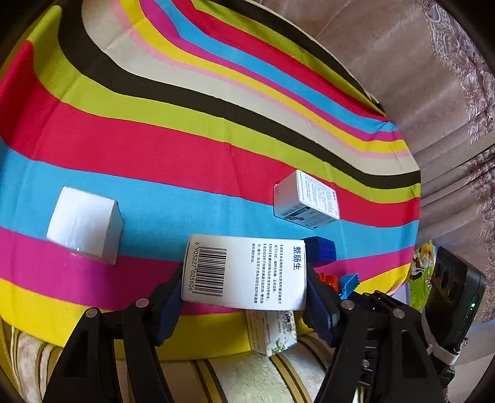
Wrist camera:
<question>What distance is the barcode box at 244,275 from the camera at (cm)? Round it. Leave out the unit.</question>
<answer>10</answer>
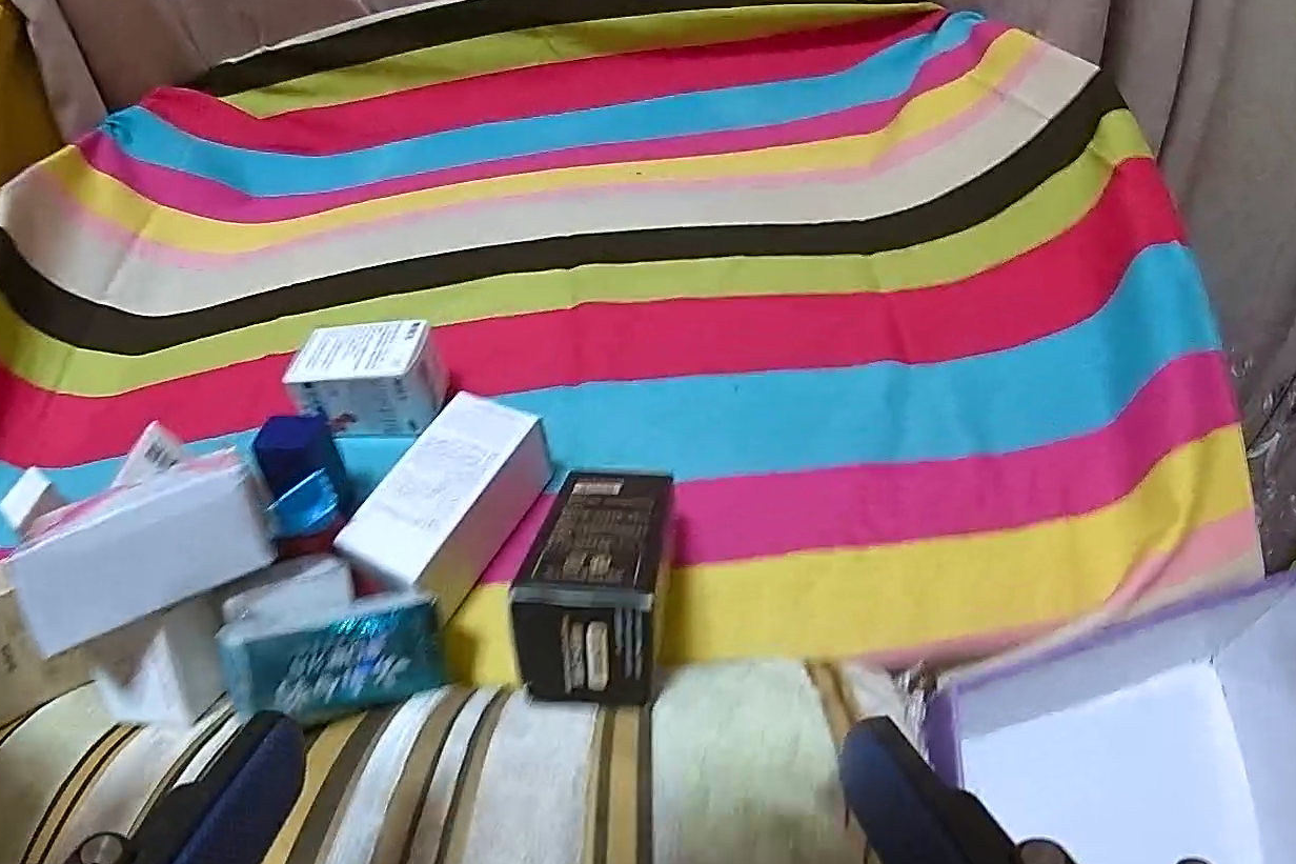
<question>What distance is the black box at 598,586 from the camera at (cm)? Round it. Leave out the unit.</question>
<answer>16</answer>
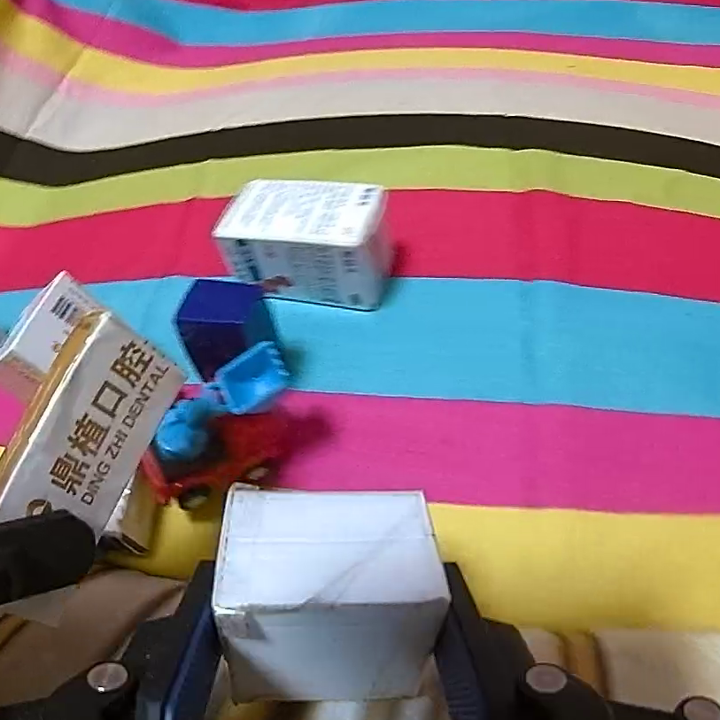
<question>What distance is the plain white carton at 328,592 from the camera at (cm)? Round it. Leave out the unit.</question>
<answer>9</answer>
